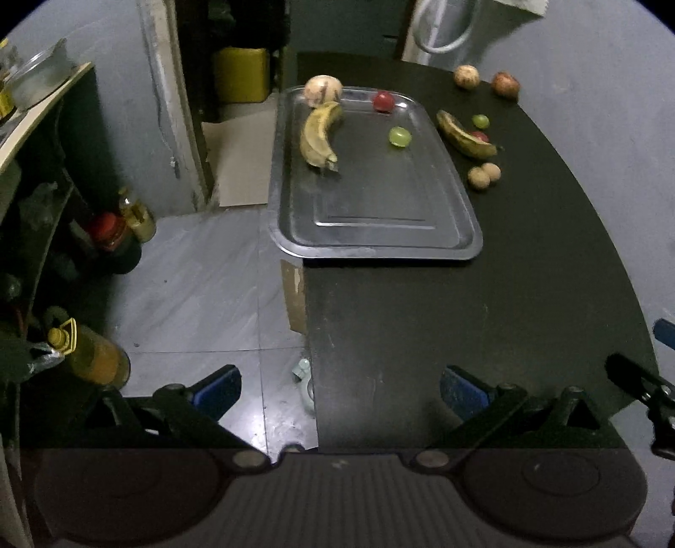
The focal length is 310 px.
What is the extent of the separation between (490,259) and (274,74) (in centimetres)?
182.1

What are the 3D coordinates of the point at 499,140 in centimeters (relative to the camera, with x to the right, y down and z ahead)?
(25.2, -24.0, 41.8)

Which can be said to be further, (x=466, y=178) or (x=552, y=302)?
(x=466, y=178)

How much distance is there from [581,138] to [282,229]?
0.540 m

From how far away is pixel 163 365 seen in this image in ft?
2.929

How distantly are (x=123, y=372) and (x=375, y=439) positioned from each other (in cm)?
98.1

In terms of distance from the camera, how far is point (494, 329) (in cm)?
25.8

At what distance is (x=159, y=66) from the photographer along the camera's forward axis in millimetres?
600

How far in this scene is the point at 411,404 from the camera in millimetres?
219

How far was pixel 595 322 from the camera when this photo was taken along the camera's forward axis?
28.0cm

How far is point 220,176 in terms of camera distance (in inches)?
50.00

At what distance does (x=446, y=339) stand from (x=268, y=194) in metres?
0.203

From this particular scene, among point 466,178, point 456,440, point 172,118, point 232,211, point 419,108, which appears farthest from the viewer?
point 232,211

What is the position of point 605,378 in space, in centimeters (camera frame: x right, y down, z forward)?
(29.3, 9.9, 24.8)

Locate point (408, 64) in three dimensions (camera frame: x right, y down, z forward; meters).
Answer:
(0.135, -0.464, 0.513)

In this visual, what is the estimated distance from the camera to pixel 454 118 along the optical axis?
36.5 centimetres

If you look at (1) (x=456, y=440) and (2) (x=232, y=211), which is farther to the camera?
(2) (x=232, y=211)

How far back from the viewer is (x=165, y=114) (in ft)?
2.464

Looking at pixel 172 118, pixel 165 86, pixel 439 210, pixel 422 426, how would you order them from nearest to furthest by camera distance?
pixel 422 426 < pixel 439 210 < pixel 165 86 < pixel 172 118

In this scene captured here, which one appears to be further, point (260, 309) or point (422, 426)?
point (260, 309)

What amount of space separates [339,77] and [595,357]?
546 mm

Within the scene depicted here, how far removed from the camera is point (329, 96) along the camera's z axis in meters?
0.349

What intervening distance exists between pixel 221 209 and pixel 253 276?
35.9 cm
